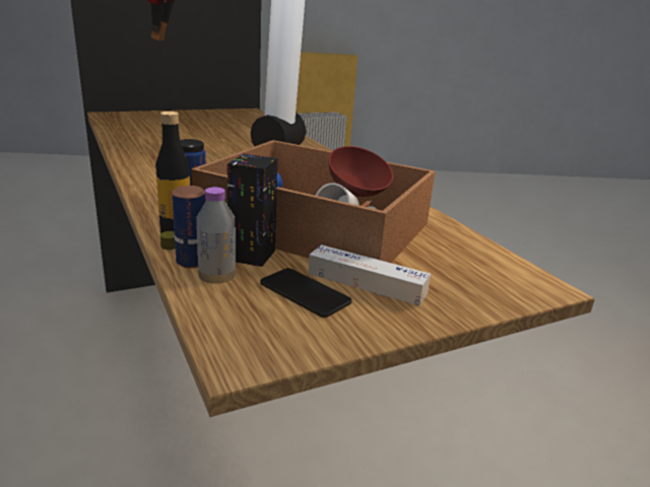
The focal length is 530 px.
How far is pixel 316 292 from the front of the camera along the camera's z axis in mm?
846

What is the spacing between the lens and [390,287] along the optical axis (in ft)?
2.808

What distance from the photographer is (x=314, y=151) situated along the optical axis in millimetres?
1225

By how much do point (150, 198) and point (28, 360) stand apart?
3.401ft

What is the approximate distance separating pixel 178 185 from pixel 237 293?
0.873 ft

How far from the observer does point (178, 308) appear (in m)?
0.792

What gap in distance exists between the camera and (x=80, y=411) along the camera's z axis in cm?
164.3

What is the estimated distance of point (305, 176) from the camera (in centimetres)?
125.9

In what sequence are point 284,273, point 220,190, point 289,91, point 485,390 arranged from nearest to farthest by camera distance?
1. point 220,190
2. point 284,273
3. point 289,91
4. point 485,390

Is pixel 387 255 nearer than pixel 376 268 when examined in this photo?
No

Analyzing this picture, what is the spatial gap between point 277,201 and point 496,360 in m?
1.392

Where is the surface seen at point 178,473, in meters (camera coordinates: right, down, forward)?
(-0.402, 0.630, 1.456)

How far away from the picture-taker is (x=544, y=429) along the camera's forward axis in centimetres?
170.1

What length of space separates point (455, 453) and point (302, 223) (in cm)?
101.1

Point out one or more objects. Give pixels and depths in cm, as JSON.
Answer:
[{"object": "box", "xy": [253, 207], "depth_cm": 89.0}, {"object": "bowl", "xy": [360, 170], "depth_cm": 112.2}, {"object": "bottle", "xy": [215, 238], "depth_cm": 83.5}]

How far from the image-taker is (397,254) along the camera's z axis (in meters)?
1.005

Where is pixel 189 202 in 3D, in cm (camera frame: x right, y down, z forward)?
(-21.9, -6.6, 85.8)

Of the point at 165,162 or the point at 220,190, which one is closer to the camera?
the point at 220,190
